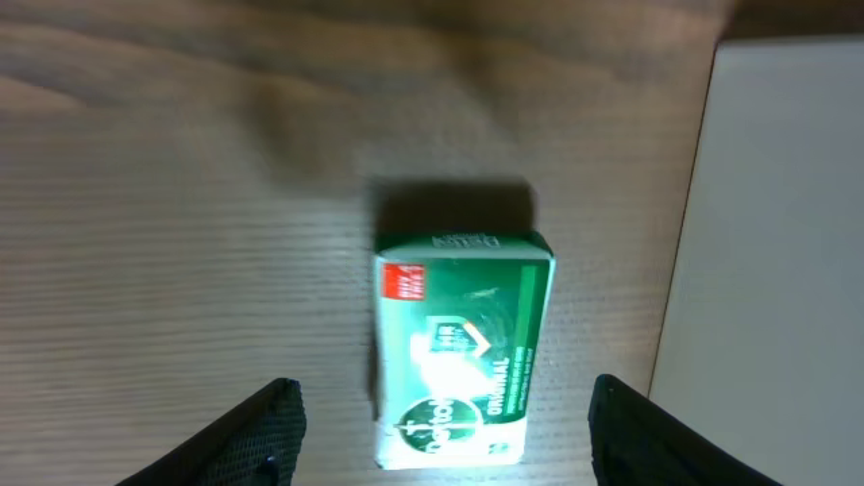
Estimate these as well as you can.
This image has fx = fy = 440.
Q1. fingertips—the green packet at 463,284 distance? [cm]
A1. 4.2 cm

